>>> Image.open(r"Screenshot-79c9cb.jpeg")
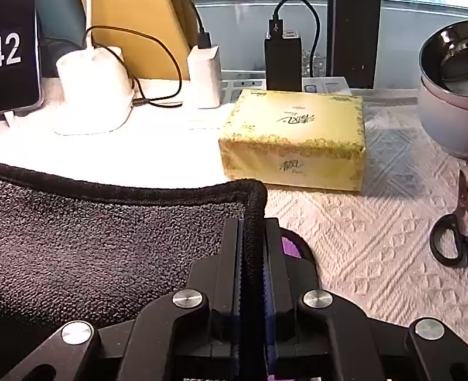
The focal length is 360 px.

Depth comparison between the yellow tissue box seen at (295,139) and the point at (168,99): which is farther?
The point at (168,99)

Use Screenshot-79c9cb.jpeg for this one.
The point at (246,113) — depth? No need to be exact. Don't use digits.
Thirty-one centimetres

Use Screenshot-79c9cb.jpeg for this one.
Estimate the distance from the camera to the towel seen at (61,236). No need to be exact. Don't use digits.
Fifteen centimetres

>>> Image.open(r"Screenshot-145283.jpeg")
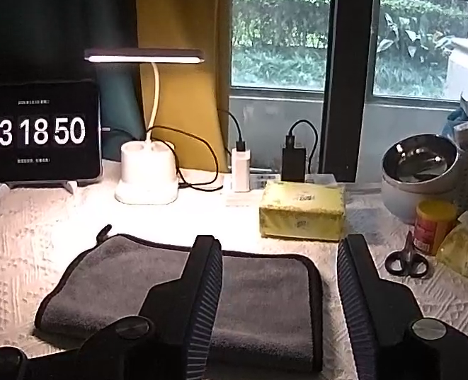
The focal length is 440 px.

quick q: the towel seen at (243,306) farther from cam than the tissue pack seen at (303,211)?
Nope

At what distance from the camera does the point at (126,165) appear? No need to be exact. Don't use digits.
Seventy-three centimetres

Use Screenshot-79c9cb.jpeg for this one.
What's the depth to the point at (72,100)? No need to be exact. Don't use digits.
Forty-two centimetres

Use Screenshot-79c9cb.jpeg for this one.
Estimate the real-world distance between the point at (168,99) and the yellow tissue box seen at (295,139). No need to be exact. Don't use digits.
Twenty-three centimetres

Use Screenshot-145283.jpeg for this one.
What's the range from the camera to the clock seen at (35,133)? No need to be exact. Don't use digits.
Seventy-two centimetres

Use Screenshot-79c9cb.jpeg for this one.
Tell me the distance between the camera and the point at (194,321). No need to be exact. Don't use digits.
Eight centimetres

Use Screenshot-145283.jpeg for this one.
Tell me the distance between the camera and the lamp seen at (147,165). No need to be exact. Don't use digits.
Seventy-two centimetres

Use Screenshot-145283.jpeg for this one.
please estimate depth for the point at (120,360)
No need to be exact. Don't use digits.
Eight centimetres

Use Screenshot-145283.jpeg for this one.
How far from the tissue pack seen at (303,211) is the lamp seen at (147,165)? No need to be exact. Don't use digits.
Twenty-eight centimetres

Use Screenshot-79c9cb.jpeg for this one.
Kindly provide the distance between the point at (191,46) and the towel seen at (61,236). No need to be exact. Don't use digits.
Thirty-three centimetres

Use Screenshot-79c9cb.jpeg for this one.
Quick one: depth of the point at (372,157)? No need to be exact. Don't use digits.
Thirty-three centimetres

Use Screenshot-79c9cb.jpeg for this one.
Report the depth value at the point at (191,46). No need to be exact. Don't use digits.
Forty-two centimetres

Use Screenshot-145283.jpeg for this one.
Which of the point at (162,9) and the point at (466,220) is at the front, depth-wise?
The point at (466,220)

